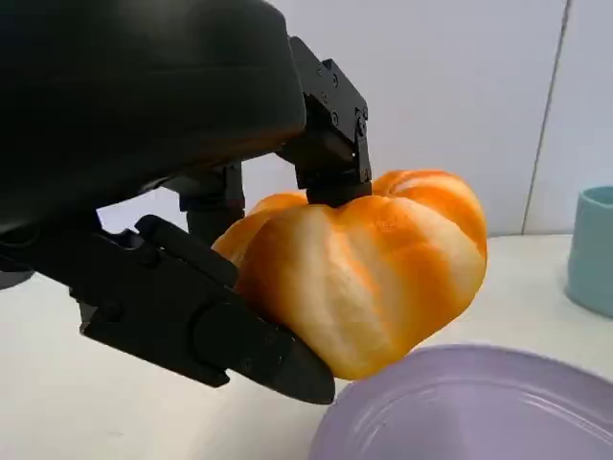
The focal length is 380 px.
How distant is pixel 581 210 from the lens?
30.7cm

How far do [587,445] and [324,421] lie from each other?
14.5 cm

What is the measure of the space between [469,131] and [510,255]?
0.480ft

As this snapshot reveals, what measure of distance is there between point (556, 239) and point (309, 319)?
46.0 cm

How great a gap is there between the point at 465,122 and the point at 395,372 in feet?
0.934

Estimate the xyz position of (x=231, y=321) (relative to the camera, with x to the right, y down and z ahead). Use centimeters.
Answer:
(-1.9, 2.1, 9.0)

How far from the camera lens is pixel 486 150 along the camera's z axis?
419mm

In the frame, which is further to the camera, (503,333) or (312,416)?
(503,333)

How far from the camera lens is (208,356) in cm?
8.7

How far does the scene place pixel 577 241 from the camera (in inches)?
12.54

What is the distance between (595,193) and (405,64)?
21.0 centimetres

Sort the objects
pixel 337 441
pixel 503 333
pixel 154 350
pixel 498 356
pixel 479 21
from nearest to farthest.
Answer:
pixel 154 350, pixel 337 441, pixel 498 356, pixel 503 333, pixel 479 21

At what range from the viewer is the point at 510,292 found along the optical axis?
356 mm

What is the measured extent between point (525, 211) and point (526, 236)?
0.105 feet

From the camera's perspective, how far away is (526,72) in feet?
1.232

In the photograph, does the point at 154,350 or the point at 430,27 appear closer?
the point at 154,350

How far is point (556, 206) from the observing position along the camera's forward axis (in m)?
0.450

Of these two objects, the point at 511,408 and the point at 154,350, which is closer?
the point at 154,350

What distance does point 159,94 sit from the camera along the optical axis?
6.0cm

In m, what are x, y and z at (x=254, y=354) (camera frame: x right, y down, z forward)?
(-0.014, 0.031, 0.094)

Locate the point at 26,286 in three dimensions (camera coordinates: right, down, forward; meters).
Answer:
(-0.323, 0.062, 0.422)

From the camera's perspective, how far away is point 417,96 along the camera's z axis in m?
0.390

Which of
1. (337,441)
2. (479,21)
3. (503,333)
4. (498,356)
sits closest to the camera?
(337,441)
